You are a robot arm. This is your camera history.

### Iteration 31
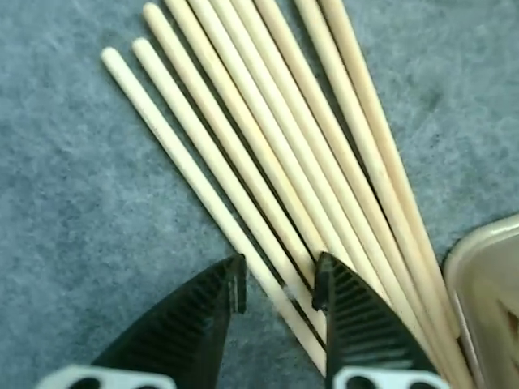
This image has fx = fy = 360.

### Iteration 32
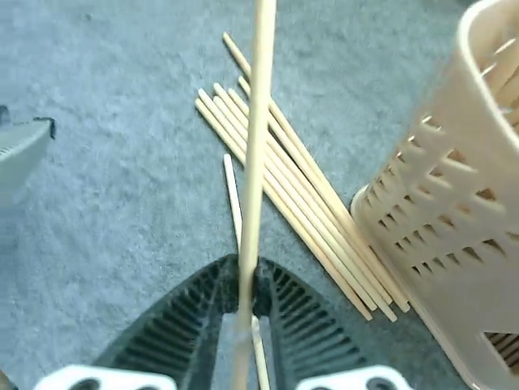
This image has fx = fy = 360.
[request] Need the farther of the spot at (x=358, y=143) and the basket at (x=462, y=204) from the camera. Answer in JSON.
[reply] {"result": "spot at (x=358, y=143)"}
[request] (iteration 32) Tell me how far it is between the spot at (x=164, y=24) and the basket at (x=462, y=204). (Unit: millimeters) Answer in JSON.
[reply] {"result_mm": 265}
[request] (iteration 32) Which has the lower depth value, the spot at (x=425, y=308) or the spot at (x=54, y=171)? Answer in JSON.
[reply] {"result": "spot at (x=425, y=308)"}
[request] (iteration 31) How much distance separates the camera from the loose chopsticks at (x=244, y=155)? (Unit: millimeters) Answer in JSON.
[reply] {"result_mm": 121}
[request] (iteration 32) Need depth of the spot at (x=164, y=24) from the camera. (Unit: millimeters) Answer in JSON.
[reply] {"result_mm": 297}
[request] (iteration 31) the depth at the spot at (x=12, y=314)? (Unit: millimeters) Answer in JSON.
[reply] {"result_mm": 133}
